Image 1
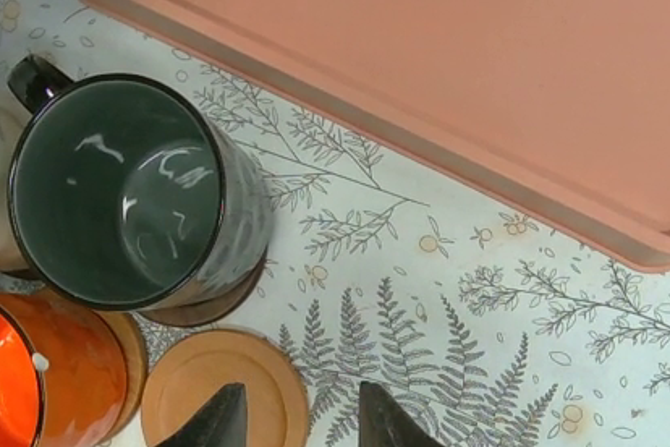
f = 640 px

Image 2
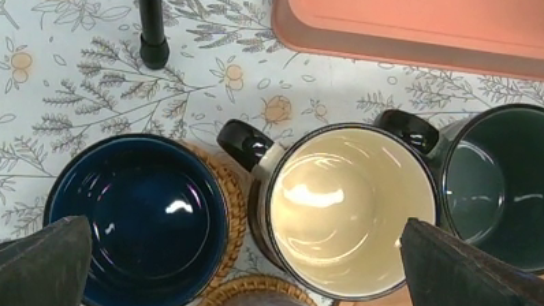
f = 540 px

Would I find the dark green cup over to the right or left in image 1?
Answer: left
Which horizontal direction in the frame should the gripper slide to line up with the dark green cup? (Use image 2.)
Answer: right
